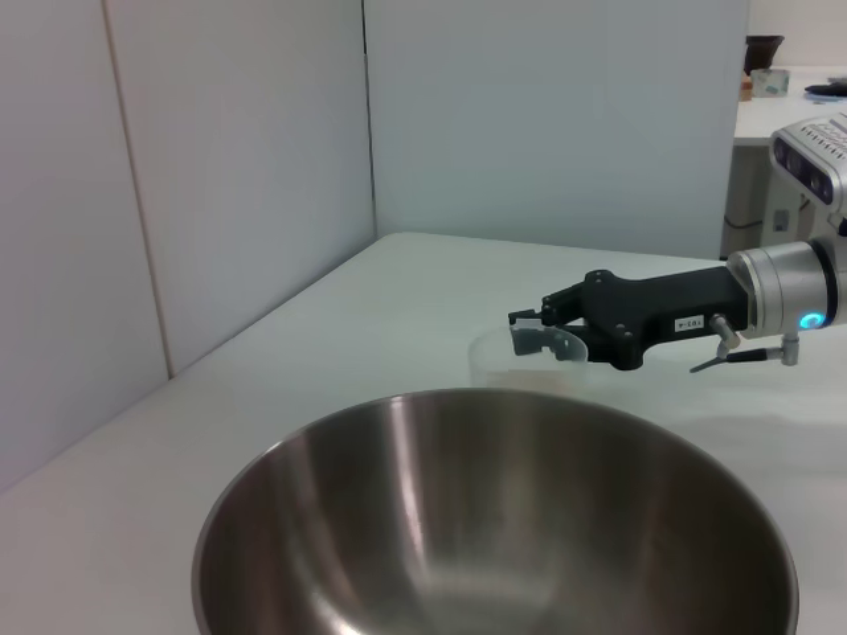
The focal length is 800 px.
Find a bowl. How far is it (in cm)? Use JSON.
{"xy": [447, 512], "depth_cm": 41.5}
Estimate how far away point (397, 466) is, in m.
0.41
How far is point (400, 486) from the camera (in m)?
0.41
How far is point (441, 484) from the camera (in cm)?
41.6
